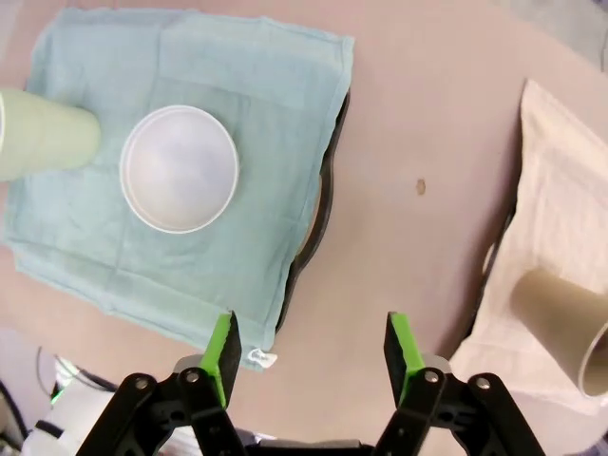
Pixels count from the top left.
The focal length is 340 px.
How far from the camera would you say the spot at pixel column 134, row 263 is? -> about 35 cm
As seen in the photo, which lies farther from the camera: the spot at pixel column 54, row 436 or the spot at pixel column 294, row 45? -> the spot at pixel column 54, row 436
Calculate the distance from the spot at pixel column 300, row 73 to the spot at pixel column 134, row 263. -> about 27 cm
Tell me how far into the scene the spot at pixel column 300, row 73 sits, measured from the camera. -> about 30 cm
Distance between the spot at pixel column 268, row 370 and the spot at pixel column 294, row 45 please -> about 36 cm
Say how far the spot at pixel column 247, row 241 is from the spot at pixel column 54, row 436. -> about 46 cm
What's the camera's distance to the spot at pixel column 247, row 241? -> about 35 cm
